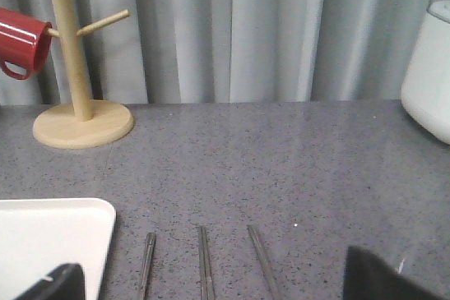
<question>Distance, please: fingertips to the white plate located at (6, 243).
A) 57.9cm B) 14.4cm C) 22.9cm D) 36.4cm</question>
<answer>D)</answer>
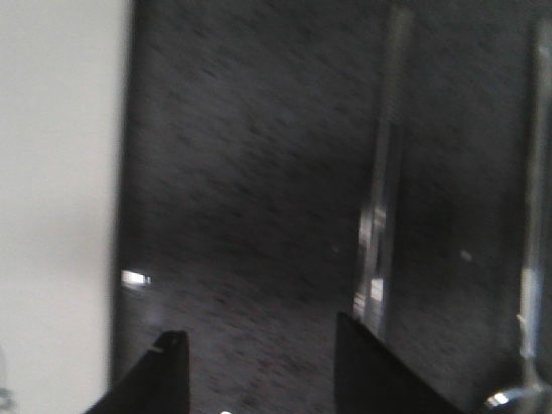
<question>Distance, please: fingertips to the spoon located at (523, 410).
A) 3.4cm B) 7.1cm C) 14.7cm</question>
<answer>C)</answer>
